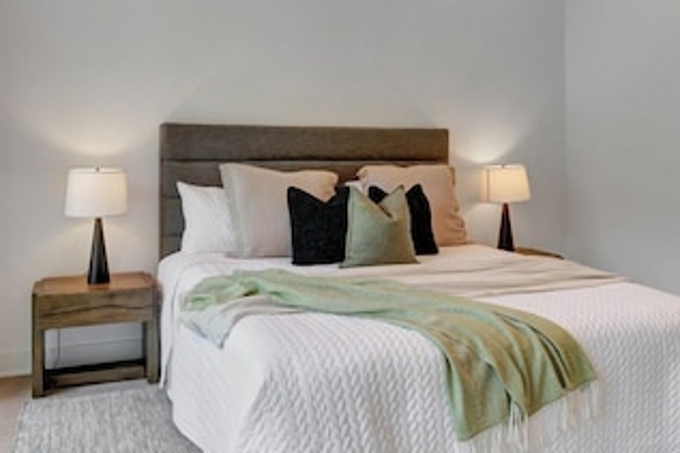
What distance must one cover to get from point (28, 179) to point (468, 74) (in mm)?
3028

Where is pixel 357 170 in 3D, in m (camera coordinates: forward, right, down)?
(3.97, 0.10, -0.37)

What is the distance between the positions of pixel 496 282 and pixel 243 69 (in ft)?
6.55

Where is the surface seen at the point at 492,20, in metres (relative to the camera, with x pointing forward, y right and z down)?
(4.47, 1.11, -1.53)

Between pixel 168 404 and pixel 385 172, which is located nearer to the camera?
pixel 168 404

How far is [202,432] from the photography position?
231cm

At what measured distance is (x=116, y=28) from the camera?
335 centimetres

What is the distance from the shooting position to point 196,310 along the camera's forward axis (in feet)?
7.95

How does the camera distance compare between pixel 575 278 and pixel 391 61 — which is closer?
pixel 575 278

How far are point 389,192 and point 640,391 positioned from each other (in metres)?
1.61

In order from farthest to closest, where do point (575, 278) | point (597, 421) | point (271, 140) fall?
point (271, 140)
point (575, 278)
point (597, 421)

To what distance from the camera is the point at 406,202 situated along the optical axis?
131 inches

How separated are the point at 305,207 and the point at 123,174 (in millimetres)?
998

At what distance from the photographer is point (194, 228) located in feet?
11.0

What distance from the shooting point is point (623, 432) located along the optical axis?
233cm

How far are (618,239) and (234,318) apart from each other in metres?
3.33

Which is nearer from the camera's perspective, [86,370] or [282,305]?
[282,305]

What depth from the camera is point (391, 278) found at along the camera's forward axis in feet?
9.26

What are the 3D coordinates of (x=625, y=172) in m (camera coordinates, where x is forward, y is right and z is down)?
(4.43, 1.94, -0.40)

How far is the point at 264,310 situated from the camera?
2.21m

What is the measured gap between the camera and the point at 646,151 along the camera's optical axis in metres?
4.26

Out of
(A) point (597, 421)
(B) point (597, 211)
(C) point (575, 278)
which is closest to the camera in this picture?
(A) point (597, 421)

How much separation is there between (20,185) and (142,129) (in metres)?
0.74
